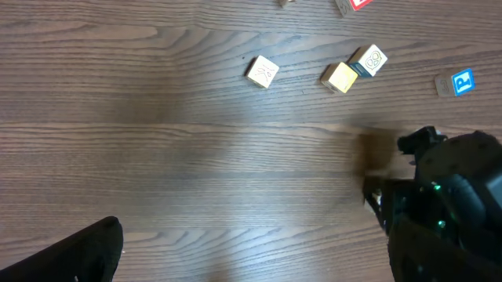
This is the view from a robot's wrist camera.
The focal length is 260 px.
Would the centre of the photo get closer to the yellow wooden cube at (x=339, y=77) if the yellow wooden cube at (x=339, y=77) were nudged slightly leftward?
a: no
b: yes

b

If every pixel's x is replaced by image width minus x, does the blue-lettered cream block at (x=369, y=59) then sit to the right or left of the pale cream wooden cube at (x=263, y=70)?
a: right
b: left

b

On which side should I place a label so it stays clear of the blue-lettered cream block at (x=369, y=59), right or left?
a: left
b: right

a

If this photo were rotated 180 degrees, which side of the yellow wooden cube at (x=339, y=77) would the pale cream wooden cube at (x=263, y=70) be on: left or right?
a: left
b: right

b

